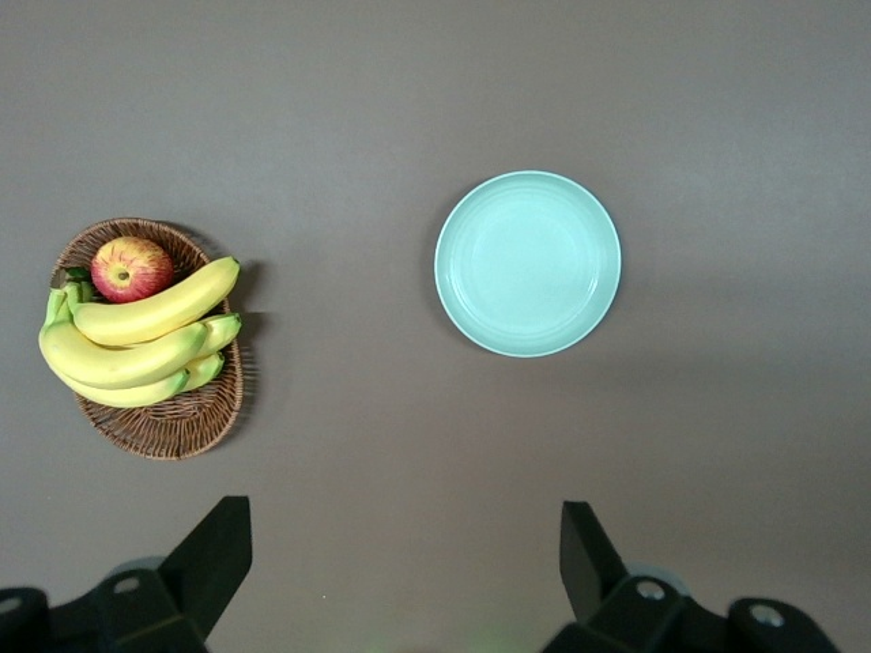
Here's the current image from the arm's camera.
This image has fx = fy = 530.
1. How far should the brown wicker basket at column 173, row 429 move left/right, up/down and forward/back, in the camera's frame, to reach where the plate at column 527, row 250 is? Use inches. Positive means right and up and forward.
[16.3, 8.1, -1.7]
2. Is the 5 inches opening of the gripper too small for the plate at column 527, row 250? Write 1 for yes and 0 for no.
1
